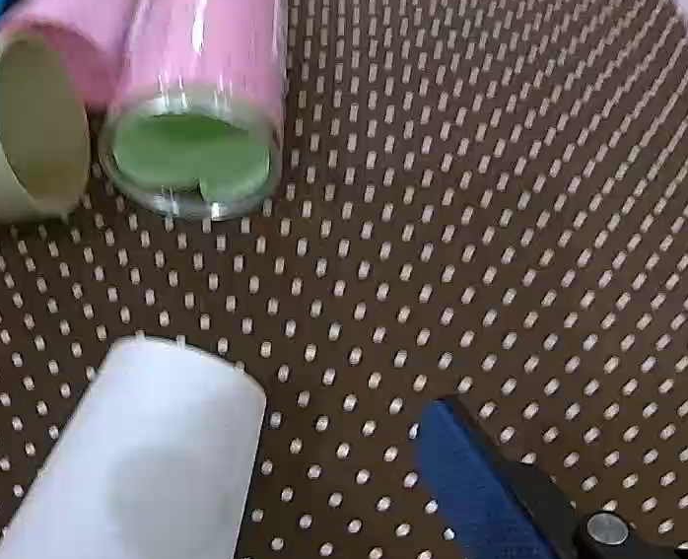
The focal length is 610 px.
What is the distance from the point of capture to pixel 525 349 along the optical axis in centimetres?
21.7

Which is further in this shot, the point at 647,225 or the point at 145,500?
the point at 647,225

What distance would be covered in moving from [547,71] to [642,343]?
0.448 ft

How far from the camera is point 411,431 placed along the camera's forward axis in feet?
0.681

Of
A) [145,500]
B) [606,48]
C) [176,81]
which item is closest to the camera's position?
[145,500]

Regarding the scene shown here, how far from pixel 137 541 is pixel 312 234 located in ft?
0.452

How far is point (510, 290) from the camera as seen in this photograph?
0.749 feet

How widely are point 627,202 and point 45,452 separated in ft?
0.835

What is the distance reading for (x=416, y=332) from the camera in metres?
0.221

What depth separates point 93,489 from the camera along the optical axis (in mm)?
141

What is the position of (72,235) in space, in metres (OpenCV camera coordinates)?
(-0.116, -0.019, 0.243)

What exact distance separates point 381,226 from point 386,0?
13.7 cm

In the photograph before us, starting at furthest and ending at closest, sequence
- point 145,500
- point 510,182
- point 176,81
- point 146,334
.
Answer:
1. point 510,182
2. point 146,334
3. point 176,81
4. point 145,500

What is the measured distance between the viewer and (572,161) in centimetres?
25.1

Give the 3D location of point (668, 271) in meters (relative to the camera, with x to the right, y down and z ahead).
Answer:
(0.137, -0.001, 0.227)

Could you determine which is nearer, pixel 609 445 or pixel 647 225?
pixel 609 445

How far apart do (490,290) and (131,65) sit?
16.0 centimetres

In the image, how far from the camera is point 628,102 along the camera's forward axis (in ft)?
0.868

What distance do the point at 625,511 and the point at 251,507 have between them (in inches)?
5.20

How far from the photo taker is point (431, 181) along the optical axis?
0.249 m

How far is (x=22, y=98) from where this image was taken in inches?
8.16

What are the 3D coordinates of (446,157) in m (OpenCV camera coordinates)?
(0.045, -0.050, 0.255)
